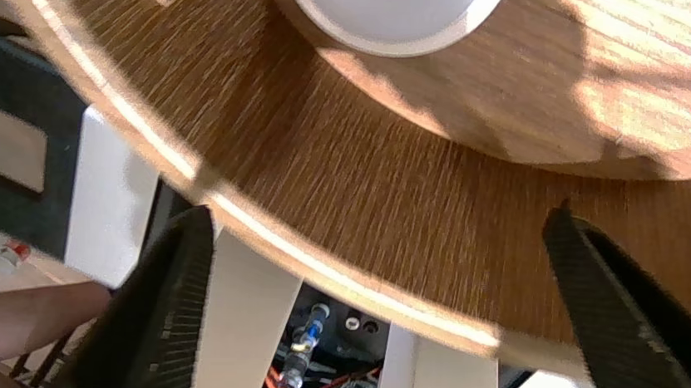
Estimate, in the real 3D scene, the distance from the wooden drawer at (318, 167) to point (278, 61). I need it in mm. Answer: About 50 mm.
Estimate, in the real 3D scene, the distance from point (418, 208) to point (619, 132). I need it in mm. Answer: About 100 mm.
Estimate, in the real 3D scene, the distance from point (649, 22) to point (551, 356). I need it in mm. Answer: About 136 mm.
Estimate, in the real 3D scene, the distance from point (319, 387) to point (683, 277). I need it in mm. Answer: About 244 mm.
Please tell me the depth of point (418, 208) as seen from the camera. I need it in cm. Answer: About 23.5 cm from the camera.
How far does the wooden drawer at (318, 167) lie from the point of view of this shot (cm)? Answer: Around 22.2 cm.
